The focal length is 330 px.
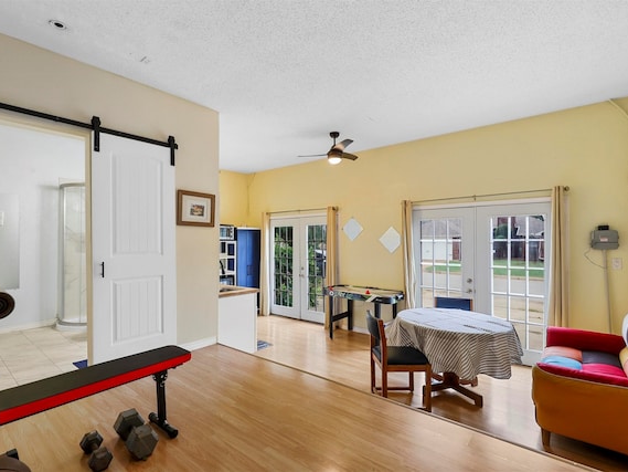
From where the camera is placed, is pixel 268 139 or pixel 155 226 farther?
pixel 268 139

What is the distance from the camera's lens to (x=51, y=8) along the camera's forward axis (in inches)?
80.2

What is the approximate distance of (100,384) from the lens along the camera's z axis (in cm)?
164

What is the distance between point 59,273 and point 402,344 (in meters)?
5.07

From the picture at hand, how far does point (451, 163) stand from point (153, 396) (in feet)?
14.5

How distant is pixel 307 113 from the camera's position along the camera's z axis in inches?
151

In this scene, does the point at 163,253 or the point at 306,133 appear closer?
the point at 163,253

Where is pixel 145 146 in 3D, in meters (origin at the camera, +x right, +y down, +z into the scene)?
(-1.60, -0.85, 3.10)

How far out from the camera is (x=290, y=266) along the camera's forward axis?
6.78 metres

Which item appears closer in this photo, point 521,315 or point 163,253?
point 163,253

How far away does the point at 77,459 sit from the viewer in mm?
1603

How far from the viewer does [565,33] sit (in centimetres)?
243

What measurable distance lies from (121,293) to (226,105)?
85.9 inches

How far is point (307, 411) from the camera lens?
7.04ft

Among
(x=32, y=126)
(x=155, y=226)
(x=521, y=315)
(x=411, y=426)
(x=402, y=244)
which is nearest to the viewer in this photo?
(x=411, y=426)

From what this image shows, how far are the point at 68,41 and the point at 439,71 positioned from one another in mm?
2932

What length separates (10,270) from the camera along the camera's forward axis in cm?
457

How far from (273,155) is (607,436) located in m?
5.14

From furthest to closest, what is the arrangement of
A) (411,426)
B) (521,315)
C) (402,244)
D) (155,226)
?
1. (402,244)
2. (521,315)
3. (155,226)
4. (411,426)

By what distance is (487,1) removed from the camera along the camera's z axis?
2.09 meters

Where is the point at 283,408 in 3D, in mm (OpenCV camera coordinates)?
(-205, 1127, 2181)

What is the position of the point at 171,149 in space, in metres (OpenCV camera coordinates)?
(-1.43, -0.86, 3.29)

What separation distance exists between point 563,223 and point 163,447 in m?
4.33
